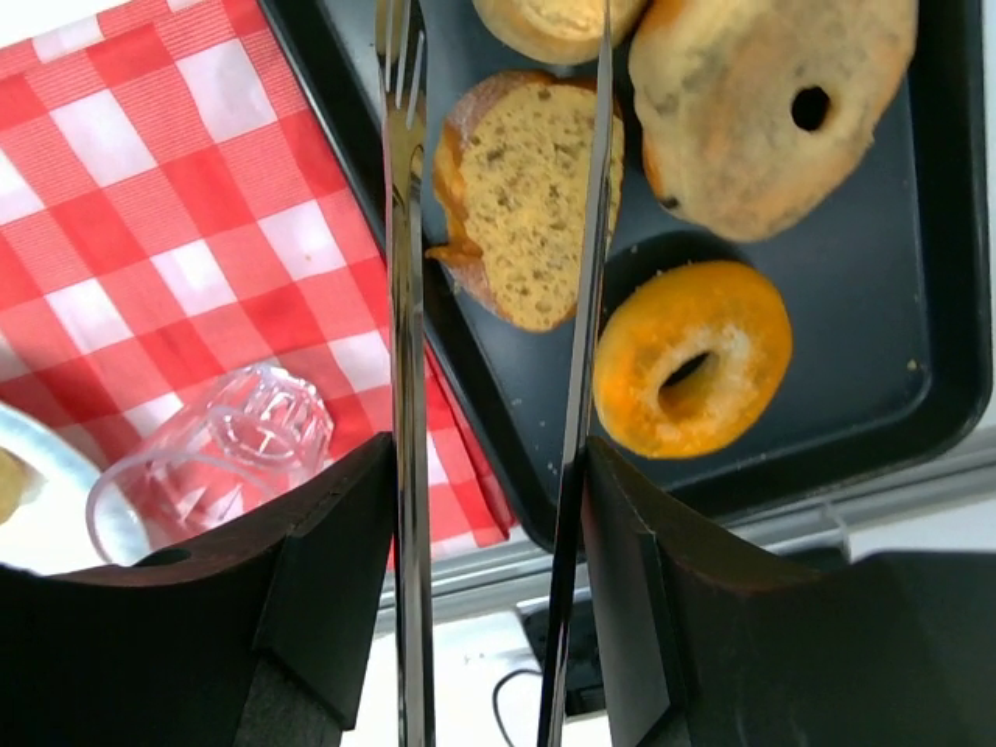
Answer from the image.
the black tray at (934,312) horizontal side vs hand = Right.
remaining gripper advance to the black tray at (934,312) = 12.9 centimetres.
